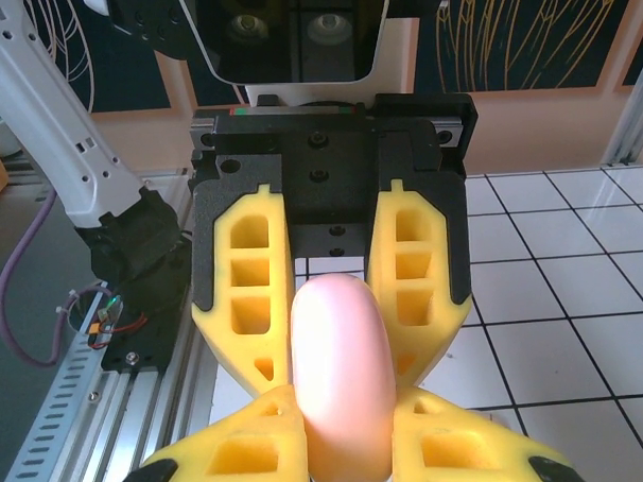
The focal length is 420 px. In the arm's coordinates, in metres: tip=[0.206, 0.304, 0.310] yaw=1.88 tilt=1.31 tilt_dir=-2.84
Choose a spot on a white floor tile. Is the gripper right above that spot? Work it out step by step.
White floor tile: pixel (548, 366)
Where the gripper would land: (348, 413)
Offset right in the image ~ 0.220 m
Offset up in the image ~ 0.205 m
Image right, in the arm's axes = (cos(yaw), sin(yaw)) = (cos(1.88), sin(1.88)) = (-0.304, 0.953)
Image up, in the arm's axes = (-sin(yaw), cos(yaw)) = (-0.953, -0.304)
Move = offset right * image right + offset up * image up = 0.220 * (-0.304, 0.953) + 0.205 * (-0.953, -0.304) = (-0.262, 0.147) m
New position = tip + move = (0.206, 0.304) + (-0.262, 0.147) = (-0.056, 0.451) m
Distance to move = sqrt((-0.262)**2 + 0.147**2) = 0.300 m
Lined up (within 0.02 m)? 0.300 >= 0.02, so no
